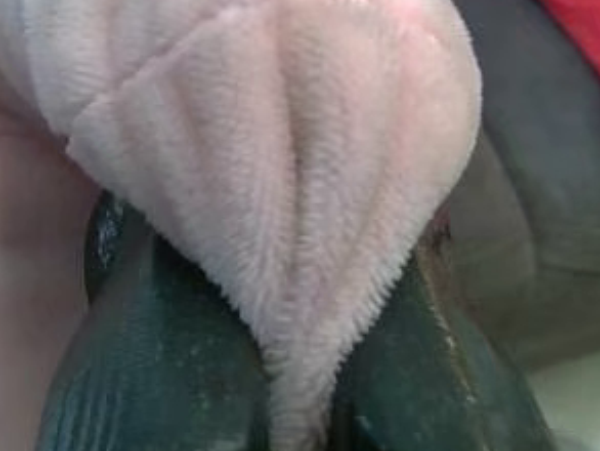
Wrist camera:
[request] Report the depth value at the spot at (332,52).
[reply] 6.4 centimeters
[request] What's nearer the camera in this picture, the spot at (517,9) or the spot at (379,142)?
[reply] the spot at (379,142)
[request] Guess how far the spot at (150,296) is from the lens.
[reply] 6.3 centimeters
